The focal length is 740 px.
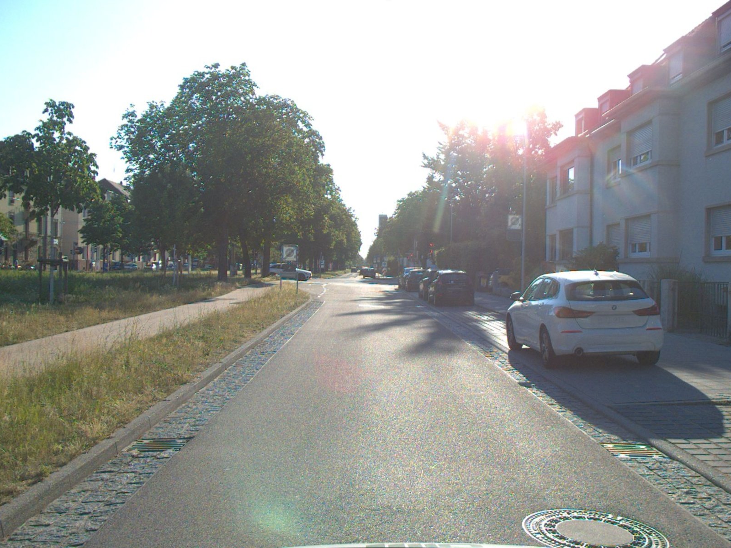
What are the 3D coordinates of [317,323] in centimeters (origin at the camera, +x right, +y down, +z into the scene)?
(-121, 120, 1878)

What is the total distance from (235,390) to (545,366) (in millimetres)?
5094

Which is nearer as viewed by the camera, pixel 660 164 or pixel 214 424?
pixel 214 424

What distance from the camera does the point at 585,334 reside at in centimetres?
1096

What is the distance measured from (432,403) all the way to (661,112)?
19.1 m

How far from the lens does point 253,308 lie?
2040 centimetres

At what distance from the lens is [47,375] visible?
8522 mm

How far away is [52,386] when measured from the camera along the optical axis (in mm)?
7720

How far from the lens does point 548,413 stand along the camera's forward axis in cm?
784

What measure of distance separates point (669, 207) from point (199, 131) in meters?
23.5

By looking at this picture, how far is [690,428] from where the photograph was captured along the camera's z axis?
7183mm

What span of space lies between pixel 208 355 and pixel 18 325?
401 centimetres

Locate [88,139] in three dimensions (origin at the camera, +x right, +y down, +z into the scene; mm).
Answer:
(-7398, -3436, 19916)

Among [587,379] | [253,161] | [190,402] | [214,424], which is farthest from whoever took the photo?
[253,161]

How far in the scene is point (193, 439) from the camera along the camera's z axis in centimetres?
662

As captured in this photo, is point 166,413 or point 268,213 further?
point 268,213

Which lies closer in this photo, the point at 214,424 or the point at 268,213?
the point at 214,424

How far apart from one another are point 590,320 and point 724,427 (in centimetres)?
391

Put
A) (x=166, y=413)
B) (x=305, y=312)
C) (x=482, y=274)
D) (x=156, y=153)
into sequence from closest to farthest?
1. (x=166, y=413)
2. (x=305, y=312)
3. (x=156, y=153)
4. (x=482, y=274)

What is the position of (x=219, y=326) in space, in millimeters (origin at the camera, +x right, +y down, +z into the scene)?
(-3183, 1093, 16147)

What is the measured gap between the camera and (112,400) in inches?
298

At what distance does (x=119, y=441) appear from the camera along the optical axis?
6.36m

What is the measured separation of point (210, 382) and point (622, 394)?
522 cm
